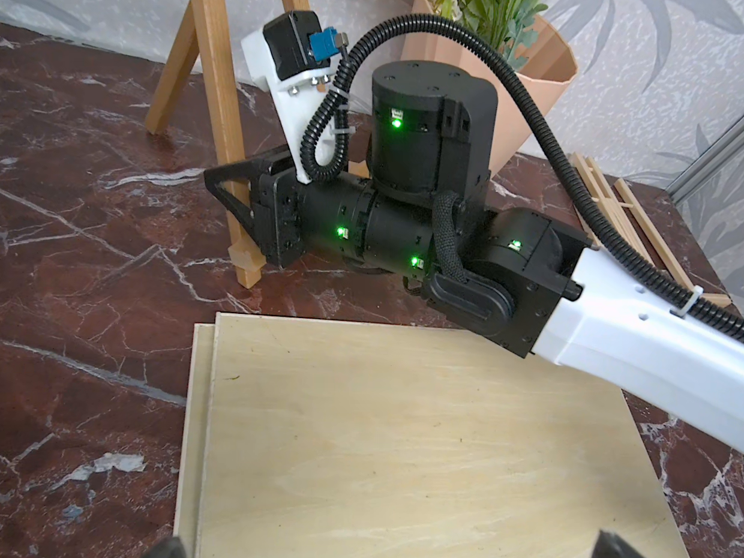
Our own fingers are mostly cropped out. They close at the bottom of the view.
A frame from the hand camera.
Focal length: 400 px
(1) How far am I from the wooden easel at 203,31, measured at the fingertips?
Solution: Approximately 32.9 centimetres.
